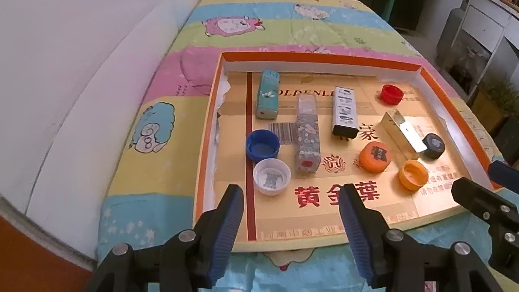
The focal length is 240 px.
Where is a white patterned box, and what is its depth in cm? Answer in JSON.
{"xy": [345, 109], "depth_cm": 24.7}
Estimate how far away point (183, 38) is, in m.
0.38
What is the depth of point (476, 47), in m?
1.11
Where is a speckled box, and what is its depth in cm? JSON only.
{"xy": [307, 134], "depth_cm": 21.0}
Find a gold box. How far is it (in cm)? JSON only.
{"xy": [402, 134], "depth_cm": 23.2}
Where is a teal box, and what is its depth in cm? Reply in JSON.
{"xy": [266, 94], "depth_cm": 25.1}
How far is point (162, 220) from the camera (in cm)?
16.0
